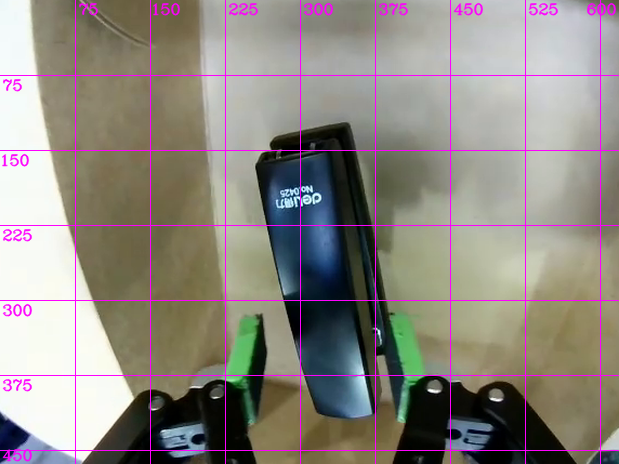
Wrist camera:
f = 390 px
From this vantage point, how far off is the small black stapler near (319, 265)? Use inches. 5.3
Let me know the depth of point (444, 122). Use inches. 5.5
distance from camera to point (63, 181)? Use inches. 3.7
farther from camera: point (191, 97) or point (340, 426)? point (340, 426)
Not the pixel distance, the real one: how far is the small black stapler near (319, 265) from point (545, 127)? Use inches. 4.0
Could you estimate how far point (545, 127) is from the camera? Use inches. 5.1
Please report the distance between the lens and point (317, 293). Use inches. 5.5
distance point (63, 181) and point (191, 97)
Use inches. 2.8
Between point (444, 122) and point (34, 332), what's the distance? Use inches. 7.3
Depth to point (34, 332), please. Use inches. 5.2
